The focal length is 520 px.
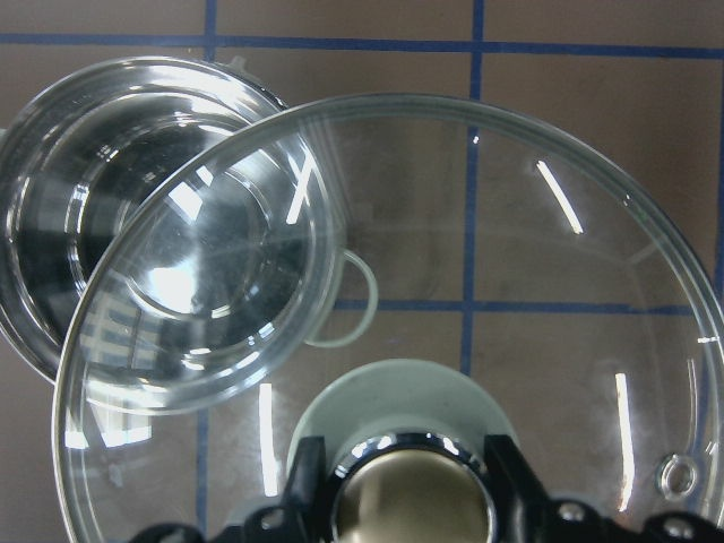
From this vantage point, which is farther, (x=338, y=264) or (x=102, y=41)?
(x=102, y=41)

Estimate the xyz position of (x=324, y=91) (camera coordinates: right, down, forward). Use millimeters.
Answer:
(-41, -160, 473)

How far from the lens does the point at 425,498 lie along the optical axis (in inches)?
4.97

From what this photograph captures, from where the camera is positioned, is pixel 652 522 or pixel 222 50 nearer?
pixel 652 522

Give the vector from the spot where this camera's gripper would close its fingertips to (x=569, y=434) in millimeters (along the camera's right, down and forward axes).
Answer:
(173, 93, 318)

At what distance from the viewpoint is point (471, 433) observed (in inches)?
5.76

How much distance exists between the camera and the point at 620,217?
0.20 metres

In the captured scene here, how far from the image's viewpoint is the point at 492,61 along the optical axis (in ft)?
1.56

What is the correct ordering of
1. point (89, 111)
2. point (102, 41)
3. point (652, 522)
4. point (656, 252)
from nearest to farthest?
1. point (652, 522)
2. point (656, 252)
3. point (89, 111)
4. point (102, 41)

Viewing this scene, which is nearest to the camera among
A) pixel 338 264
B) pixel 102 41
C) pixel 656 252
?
pixel 656 252

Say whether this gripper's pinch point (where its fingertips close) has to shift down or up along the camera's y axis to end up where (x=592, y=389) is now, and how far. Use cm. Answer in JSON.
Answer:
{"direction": "down", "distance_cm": 4.1}

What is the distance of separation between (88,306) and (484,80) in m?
0.40

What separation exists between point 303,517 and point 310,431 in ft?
0.12

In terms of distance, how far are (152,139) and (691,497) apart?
40.7 centimetres

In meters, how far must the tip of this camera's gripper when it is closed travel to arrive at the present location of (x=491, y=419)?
0.03

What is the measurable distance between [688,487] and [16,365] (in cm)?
52.7

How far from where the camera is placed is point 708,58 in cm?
48.0

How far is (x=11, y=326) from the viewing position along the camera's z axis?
0.35 metres

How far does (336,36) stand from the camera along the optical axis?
0.47 meters

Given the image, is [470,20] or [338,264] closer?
[338,264]

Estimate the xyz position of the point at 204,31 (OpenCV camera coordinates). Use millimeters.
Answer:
(-148, -213, 468)

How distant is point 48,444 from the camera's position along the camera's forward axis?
18.98 inches

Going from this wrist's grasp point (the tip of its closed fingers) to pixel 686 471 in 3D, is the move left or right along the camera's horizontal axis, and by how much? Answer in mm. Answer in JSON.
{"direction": "right", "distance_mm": 140}

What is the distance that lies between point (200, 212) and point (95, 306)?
0.171 ft

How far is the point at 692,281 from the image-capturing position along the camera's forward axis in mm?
188

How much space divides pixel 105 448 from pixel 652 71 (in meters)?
0.52

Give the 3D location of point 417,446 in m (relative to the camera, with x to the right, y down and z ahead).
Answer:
(0.012, 0.044, 0.130)
